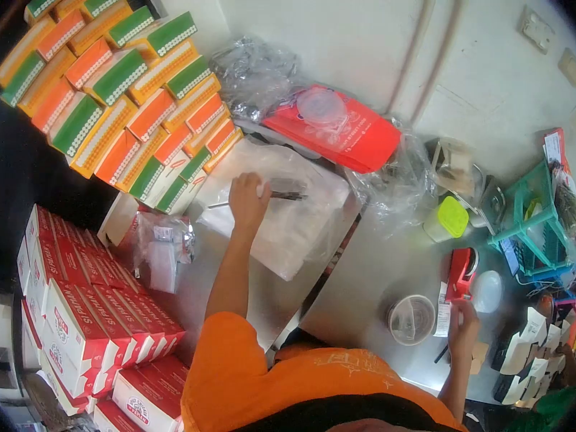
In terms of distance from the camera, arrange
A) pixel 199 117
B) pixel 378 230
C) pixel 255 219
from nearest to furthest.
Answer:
pixel 255 219 < pixel 199 117 < pixel 378 230

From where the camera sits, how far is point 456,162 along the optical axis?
0.517 metres

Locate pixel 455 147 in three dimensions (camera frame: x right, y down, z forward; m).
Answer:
(0.529, -0.216, 0.531)

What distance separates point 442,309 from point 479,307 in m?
0.154

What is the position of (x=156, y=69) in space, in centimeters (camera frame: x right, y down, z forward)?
(-26.3, -29.6, 31.6)

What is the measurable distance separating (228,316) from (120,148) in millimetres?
390

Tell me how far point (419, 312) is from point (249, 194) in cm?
49.3

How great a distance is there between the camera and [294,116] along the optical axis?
23.98 inches

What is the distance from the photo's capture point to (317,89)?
60.6cm

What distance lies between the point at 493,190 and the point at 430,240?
30.4 cm

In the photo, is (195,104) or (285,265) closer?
(195,104)

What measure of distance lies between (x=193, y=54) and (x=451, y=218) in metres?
0.739

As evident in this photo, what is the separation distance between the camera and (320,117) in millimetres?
590

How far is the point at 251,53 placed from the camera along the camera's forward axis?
1.849 ft

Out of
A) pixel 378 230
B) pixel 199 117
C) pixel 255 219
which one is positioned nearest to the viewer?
pixel 255 219

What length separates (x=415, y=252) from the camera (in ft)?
2.078

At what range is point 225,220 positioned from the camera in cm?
59.8

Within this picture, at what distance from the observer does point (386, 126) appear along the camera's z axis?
58.6 centimetres

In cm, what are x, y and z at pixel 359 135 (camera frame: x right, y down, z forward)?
(20.0, -22.6, 57.4)

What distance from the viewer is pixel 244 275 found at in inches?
16.18

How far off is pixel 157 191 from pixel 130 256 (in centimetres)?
28.1
